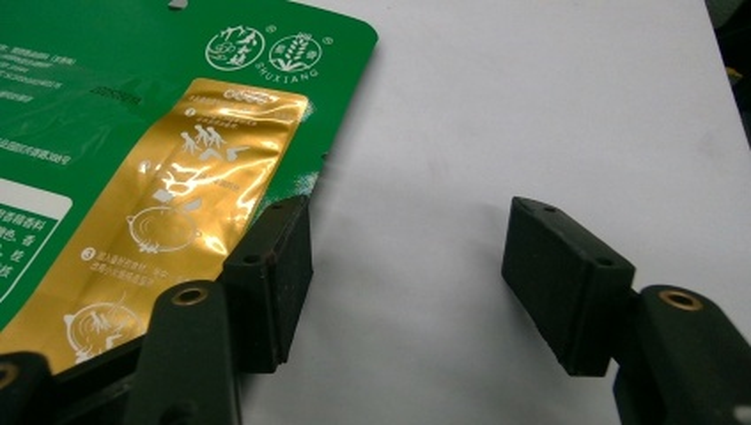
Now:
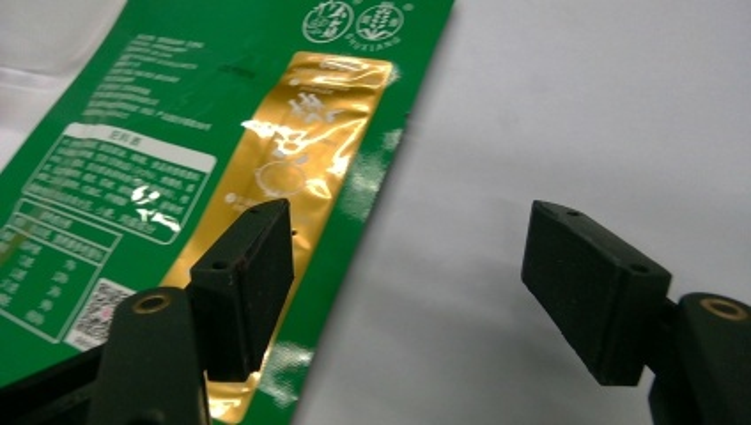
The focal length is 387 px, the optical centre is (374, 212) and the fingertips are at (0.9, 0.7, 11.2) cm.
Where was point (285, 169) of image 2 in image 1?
[170, 217]
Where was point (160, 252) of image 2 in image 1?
out of view
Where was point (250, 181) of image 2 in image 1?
[119, 232]
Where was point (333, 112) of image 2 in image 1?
[237, 149]
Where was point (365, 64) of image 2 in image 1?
[277, 97]
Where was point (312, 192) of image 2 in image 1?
[204, 245]
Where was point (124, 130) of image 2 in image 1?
out of view
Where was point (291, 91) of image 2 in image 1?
[185, 122]
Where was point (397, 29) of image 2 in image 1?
[315, 62]
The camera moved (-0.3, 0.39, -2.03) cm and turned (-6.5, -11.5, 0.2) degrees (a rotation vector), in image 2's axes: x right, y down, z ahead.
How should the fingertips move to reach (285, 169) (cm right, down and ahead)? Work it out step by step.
Same point in image 1: (170, 217)
Lens distortion: small
Without the rotation = (170, 217) rotated by (6.5, 11.5, -0.2) degrees = (260, 175)
Shift in x = 260 − 285 = -25 px
Pixels from centre = 260 − 374 = -114 px
Depth = (focal length × move right − pixels from centre × move ahead) ÷ shift = (387 × (-0.3) − (-114) × (-2.03)) ÷ (-25) = (-116.1 − 231.42) ÷ (-25) = -347.52 ÷ (-25) = 13.9 cm
Right of the camera = (x − centre x) × depth ÷ focal length = (285 − 374) × 13.9 ÷ 387 = -3.2 cm
Down from the camera = (y − centre y) × depth ÷ focal length = (169 − 212) × 13.9 ÷ 387 = -1.5 cm
Offset = (right, down, depth) − fingertips = (-3.2, -1.5, 13.9) − (0.9, 0.7, 11.2) = (-4.1, -2.2, 2.7) cm
Between the fingers? no
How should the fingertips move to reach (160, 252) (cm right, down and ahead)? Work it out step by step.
Same point in image 1: out of view, so can't triangulate
Estimated depth ≈ 12.8 cm
Right of the camera = (x − centre x) × depth ÷ focal length = (160 − 374) × 12.8 ÷ 387 = -7.1 cm
Down from the camera = (y − centre y) × depth ÷ focal length = (252 − 212) × 12.8 ÷ 387 = 1.3 cm
Offset = (right, down, depth) − fingertips = (-7.1, 1.3, 12.8) − (0.9, 0.7, 11.2) = (-8.0, 0.6, 1.6) cm
Between the fingers? no
